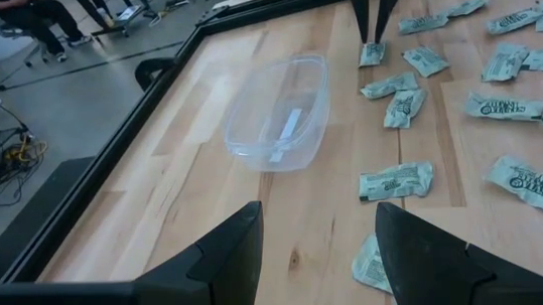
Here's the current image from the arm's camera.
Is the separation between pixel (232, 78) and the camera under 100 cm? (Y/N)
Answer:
Y
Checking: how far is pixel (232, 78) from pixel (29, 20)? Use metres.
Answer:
About 4.413 m
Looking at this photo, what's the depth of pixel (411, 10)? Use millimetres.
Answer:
About 454 mm
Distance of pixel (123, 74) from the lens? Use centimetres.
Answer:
About 315.5 cm
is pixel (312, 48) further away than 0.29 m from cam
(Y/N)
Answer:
Y
